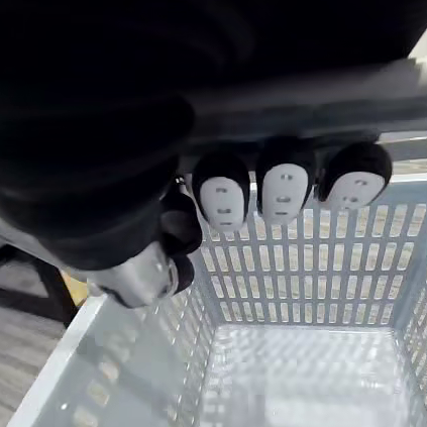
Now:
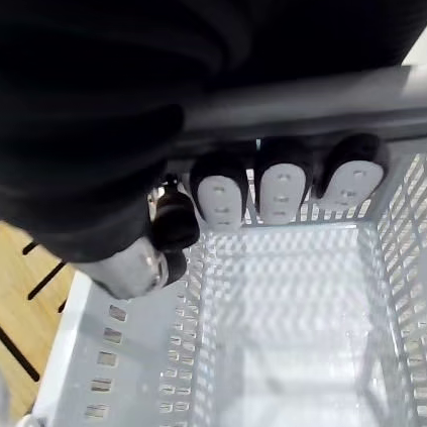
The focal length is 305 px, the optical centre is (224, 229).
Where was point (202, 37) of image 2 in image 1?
on the gripper
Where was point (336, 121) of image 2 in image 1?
on the gripper
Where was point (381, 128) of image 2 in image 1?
on the gripper
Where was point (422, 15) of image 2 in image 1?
on the gripper
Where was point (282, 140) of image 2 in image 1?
on the gripper
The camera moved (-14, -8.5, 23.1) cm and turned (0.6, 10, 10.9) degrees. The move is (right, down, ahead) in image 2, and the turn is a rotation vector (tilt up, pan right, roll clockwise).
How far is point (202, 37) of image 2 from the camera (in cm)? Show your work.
Same point in image 1: it moves with the camera, so can't triangulate
Depth by eye ~ 4.8 cm
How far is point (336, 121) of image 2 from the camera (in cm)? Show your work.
Same point in image 1: it moves with the camera, so can't triangulate
Depth by eye ~ 7.4 cm
